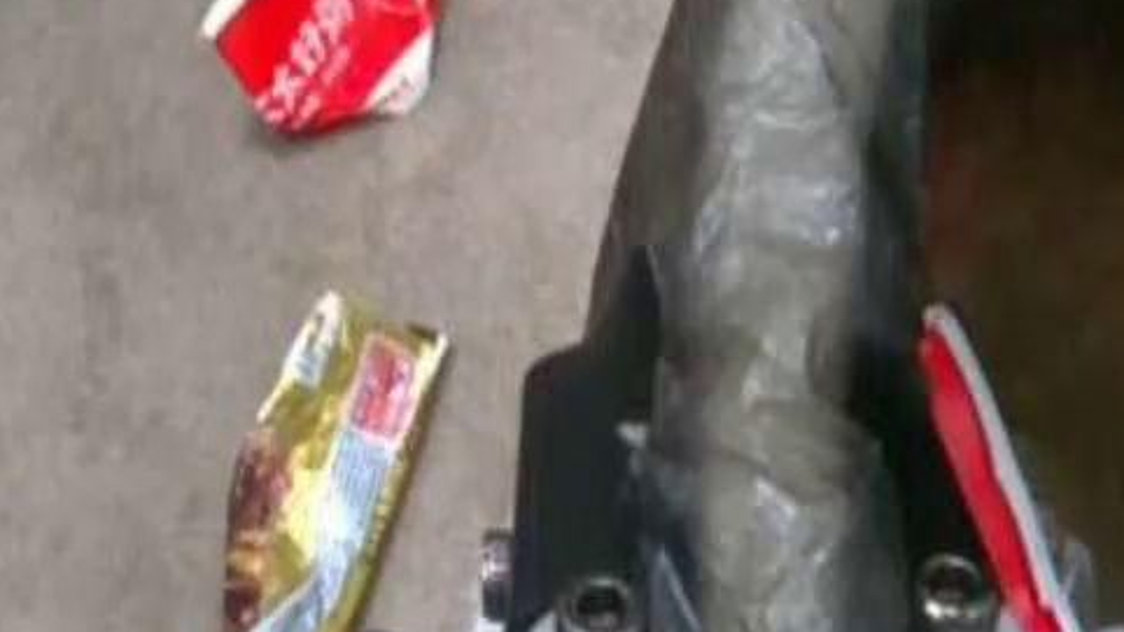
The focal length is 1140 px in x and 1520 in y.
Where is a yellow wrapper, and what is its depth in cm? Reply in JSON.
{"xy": [322, 469], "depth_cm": 50.7}
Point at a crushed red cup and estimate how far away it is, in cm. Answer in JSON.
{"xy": [322, 26], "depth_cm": 62.2}
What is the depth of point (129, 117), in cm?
64.5
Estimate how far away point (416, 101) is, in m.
0.65
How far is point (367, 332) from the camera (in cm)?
53.2
